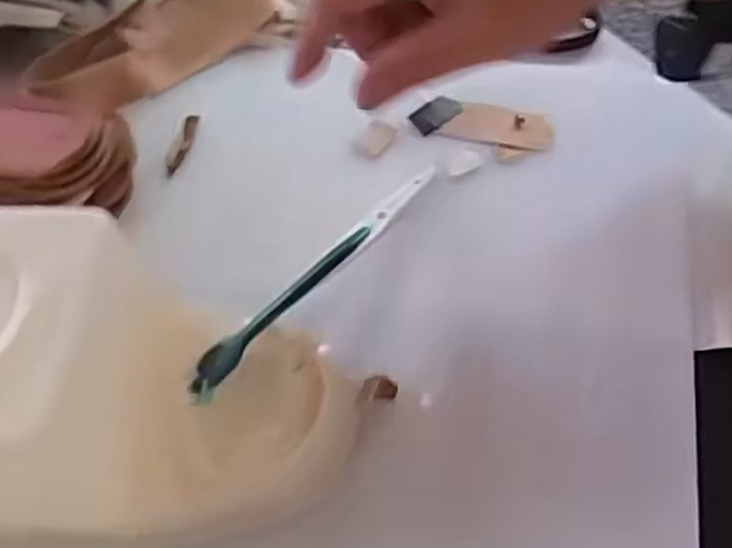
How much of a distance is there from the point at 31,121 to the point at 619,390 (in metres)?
0.326

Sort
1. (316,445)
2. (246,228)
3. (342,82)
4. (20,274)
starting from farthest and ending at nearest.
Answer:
(246,228)
(342,82)
(316,445)
(20,274)

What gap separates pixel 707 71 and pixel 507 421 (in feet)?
0.671

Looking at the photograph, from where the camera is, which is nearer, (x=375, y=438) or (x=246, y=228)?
(x=375, y=438)

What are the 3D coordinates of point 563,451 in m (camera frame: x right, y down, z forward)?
(0.098, 0.088, 0.437)

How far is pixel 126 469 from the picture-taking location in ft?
1.168

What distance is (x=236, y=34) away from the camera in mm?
553

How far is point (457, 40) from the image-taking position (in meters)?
0.359

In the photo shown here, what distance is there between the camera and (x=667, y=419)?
16.98 inches

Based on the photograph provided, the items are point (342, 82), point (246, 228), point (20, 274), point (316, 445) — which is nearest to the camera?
point (20, 274)

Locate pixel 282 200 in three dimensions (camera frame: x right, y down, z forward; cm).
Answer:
(-5.6, -5.0, 60.3)

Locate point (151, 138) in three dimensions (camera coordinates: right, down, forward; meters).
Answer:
(-0.130, -0.083, 0.543)

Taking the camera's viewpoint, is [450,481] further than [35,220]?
Yes

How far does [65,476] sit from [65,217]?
9.9cm

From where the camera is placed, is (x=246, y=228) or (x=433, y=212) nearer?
(x=433, y=212)

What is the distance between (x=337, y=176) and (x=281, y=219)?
5.0 centimetres

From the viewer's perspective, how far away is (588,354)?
1.411 feet

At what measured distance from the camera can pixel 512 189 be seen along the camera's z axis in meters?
0.473

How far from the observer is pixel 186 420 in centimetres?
36.0

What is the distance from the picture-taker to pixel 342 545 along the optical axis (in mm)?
435

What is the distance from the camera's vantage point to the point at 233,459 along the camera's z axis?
14.45 inches

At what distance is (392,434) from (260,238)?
22.5 centimetres
